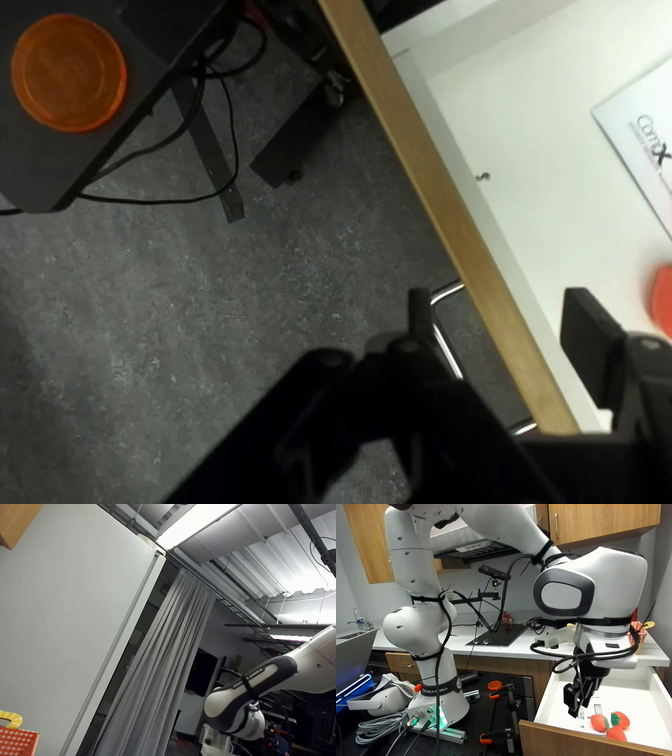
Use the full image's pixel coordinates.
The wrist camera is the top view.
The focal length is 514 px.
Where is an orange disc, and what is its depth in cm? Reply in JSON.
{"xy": [70, 73], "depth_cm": 29.4}
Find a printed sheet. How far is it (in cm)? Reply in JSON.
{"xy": [658, 119], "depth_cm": 34.0}
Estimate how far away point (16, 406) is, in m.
1.154
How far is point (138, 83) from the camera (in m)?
0.298
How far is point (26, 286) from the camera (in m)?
1.123
